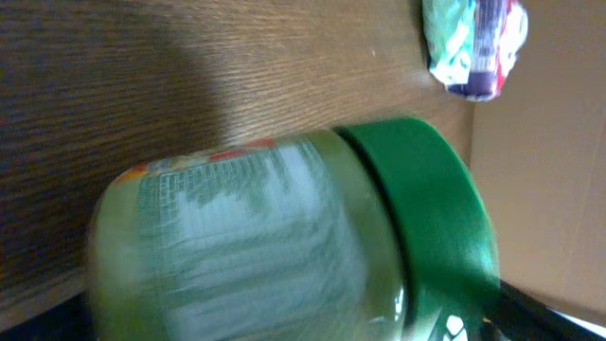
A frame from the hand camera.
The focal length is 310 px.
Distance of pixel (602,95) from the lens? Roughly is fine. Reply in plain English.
Pixel (602,95) sits 44cm from the camera.

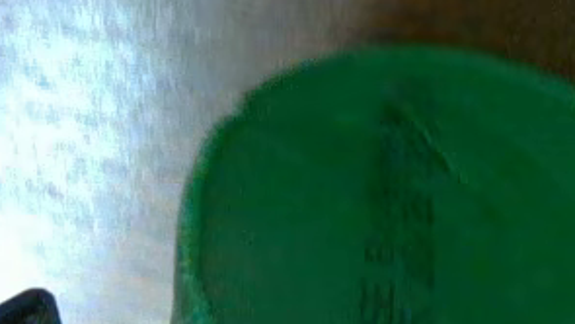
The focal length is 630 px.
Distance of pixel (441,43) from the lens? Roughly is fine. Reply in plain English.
Pixel (441,43) sits 9cm from the camera.

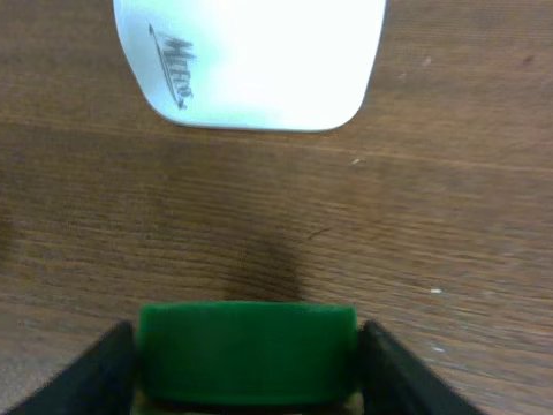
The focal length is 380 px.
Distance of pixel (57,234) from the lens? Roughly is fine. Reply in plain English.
Pixel (57,234) sits 16cm from the camera.

